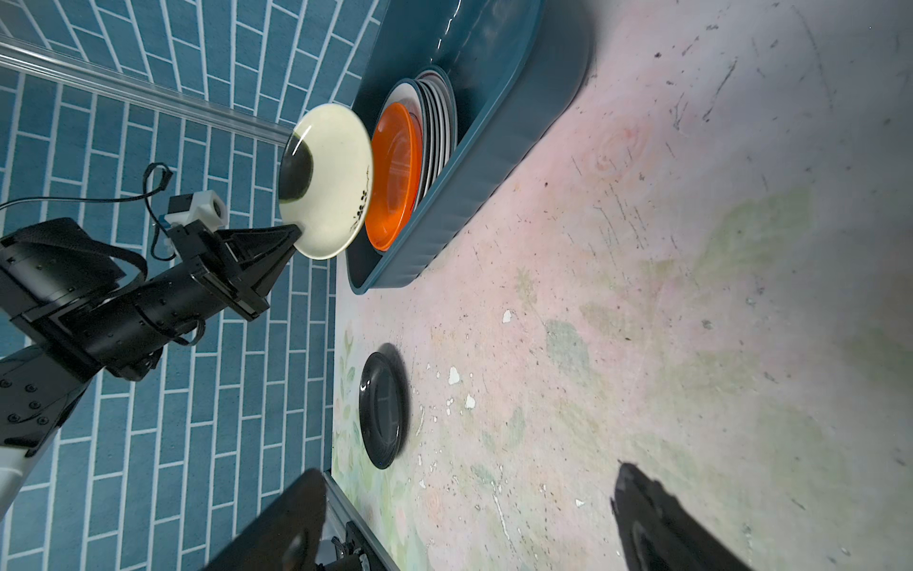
Along the tool axis, the black plate at <382, 393> sits beyond the tool tip by 0.302 m.
The gap between the jaw tips and the dark teal plastic bin at <530, 60> is about 0.202 m.
In image space, the end effector points at the orange plate at <397, 137> after moving up.
From the hand's current position, the orange plate at <397, 137> is to the left.
The along-axis distance from the fingertips to the orange plate at <397, 137> works out to 0.338 m.
